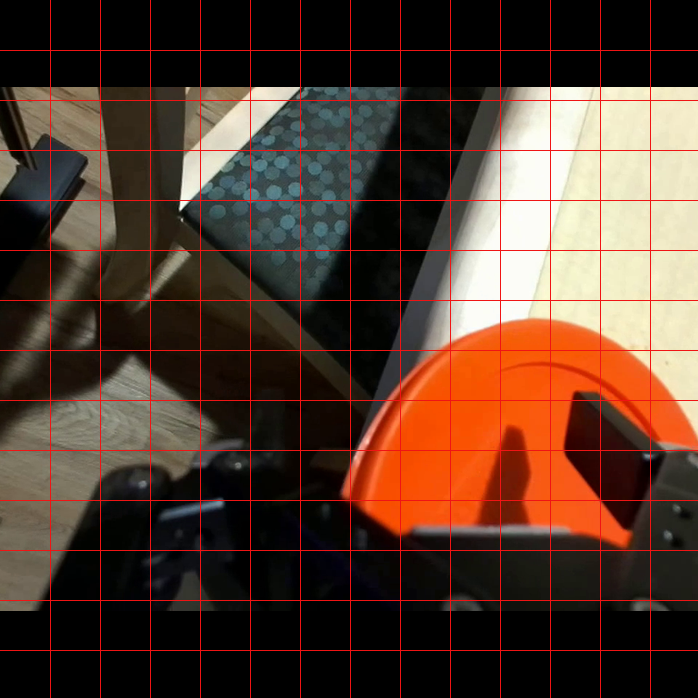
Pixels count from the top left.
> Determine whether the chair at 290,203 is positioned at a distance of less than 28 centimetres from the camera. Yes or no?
No.
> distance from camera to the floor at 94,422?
86.3 centimetres.
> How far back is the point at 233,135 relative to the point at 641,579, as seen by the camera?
44.3 centimetres.
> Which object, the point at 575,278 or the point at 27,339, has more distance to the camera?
The point at 27,339.
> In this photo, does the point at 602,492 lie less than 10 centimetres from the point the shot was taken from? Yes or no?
No.
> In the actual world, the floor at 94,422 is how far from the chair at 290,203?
56.7 centimetres.
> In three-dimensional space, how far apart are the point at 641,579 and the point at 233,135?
52.7 centimetres.
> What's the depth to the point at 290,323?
55.8 centimetres.
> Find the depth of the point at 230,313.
99.2 centimetres.
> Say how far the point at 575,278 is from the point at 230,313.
84.1 centimetres.
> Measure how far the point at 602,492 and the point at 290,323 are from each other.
43.9 centimetres.
